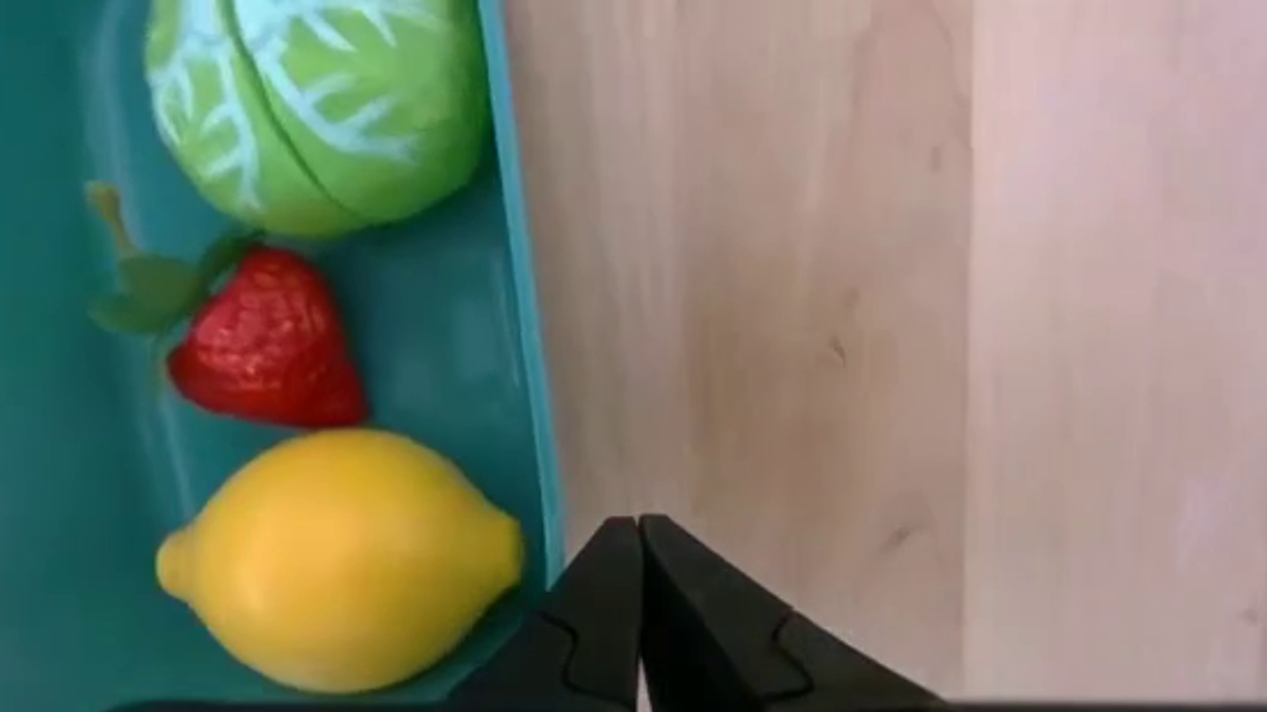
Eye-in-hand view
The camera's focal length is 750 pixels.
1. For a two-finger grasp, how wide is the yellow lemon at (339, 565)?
~4.2 centimeters
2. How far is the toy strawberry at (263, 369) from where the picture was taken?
~12.8 centimeters
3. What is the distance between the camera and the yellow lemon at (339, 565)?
~10.8 centimeters
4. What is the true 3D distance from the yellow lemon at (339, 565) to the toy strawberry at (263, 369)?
~4.1 centimeters
